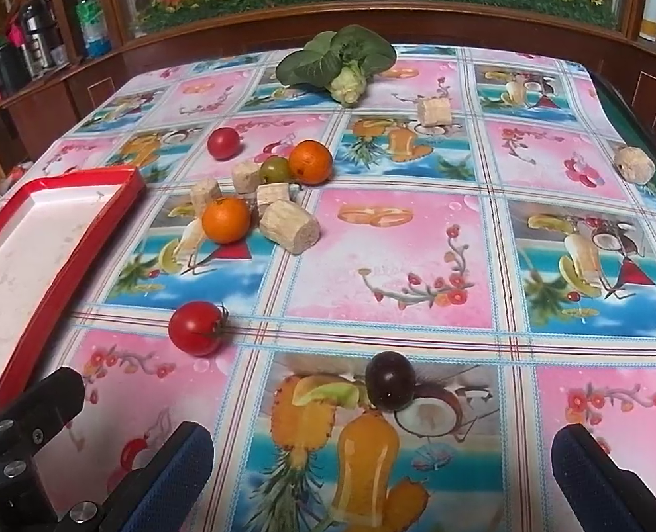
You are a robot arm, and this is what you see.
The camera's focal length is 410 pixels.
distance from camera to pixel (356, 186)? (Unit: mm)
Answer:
315 millimeters
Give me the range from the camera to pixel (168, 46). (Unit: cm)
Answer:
121.2 centimeters
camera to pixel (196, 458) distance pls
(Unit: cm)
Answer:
9.3 centimeters
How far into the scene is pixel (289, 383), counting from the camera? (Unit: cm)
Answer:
20.3 centimeters
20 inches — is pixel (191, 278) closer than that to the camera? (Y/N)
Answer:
Y
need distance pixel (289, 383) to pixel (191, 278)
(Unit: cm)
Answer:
11.0 centimeters
